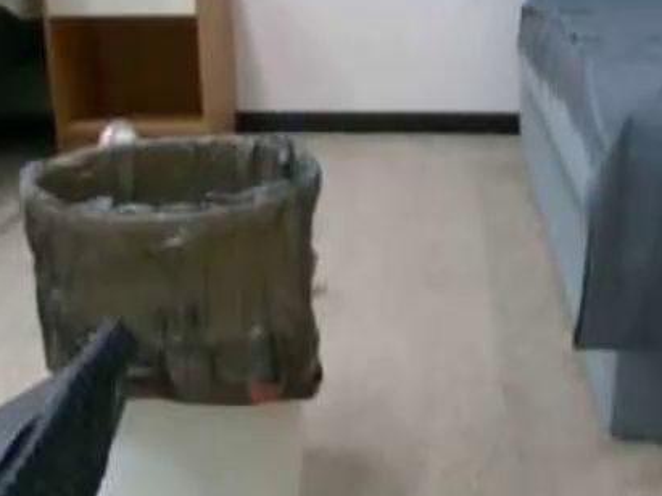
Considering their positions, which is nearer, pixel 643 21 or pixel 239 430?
pixel 239 430

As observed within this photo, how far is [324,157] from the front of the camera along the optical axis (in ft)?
6.558

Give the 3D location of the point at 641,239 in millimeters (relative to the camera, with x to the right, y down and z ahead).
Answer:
(302, -7, 744)

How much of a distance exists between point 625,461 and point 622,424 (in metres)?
0.041

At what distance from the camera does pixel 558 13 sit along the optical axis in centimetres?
142.6

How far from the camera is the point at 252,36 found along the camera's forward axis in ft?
7.240

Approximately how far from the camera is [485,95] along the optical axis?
2175 mm

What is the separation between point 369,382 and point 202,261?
418mm

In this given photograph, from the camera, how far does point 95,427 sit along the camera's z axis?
0.355ft

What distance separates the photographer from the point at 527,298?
1.198 meters

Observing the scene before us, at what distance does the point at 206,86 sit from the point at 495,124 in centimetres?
77.7

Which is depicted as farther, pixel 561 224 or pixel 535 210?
pixel 535 210

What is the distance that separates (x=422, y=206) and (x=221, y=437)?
103.9cm

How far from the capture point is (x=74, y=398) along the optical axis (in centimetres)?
10.3

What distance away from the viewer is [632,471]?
2.596 feet

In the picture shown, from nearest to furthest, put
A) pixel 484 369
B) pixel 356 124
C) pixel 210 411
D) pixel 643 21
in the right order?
pixel 210 411 < pixel 484 369 < pixel 643 21 < pixel 356 124

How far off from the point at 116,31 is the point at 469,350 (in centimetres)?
139.6

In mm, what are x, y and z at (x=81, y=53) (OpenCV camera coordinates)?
(-610, -353, 2069)

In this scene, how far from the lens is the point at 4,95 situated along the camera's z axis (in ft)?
7.199

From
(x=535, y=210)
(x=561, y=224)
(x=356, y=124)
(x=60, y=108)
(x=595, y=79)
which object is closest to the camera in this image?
(x=595, y=79)

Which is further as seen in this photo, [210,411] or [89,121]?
[89,121]

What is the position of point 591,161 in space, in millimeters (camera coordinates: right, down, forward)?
(281, -70, 835)

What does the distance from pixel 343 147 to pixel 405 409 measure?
122.6 centimetres
